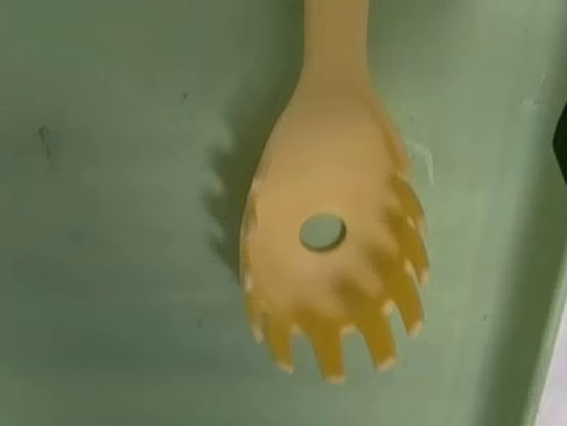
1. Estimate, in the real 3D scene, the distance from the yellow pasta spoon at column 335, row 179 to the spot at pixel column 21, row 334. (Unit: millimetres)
80 millimetres
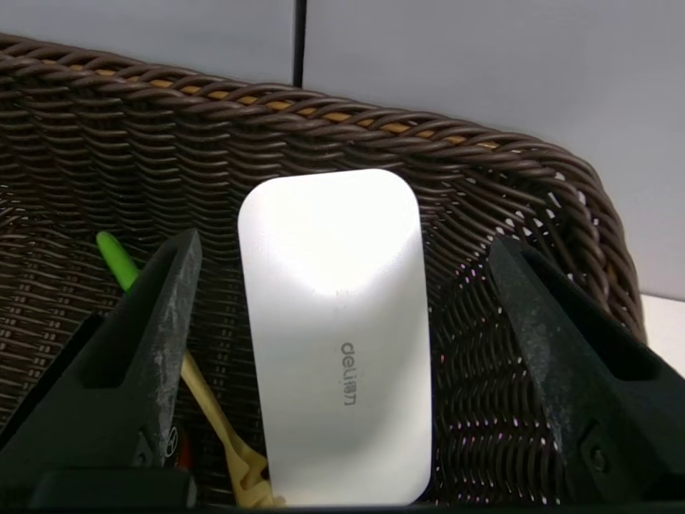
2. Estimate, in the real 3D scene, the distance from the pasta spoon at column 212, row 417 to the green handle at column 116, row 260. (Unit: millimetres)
86 millimetres
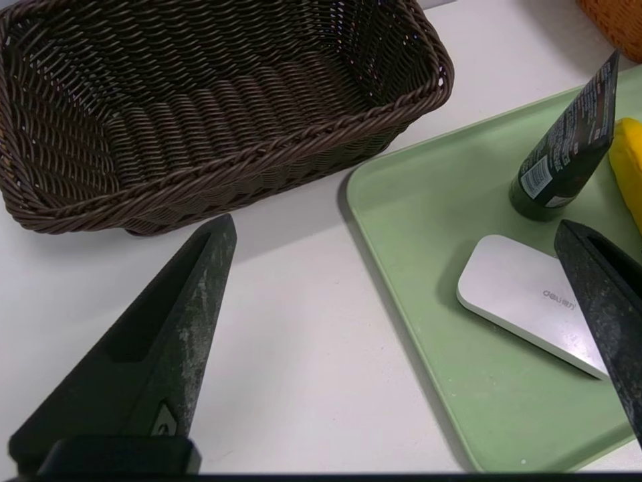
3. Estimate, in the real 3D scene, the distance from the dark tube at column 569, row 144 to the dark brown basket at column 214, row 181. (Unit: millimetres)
226 millimetres
